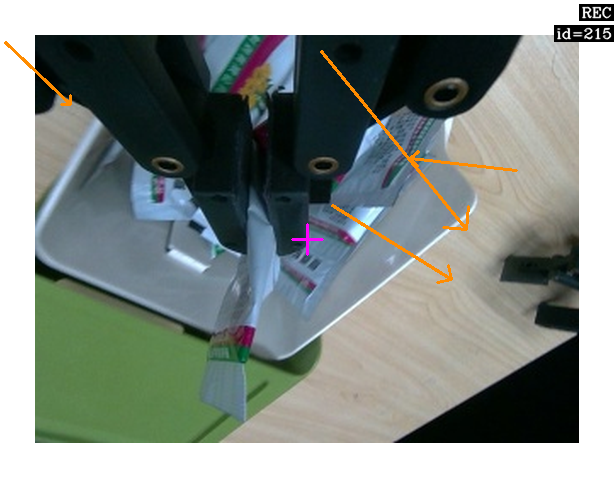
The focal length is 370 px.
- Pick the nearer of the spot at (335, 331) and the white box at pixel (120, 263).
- The white box at pixel (120, 263).
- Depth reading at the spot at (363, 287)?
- 18.3 centimetres.
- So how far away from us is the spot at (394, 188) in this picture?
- 16.1 centimetres.
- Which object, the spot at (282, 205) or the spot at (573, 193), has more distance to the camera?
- The spot at (573, 193).
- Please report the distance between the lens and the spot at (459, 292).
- 35.9 centimetres.
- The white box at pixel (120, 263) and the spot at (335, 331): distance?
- 24.6 centimetres.
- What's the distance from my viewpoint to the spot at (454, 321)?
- 38.4 centimetres.
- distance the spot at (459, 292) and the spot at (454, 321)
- 4.2 centimetres.
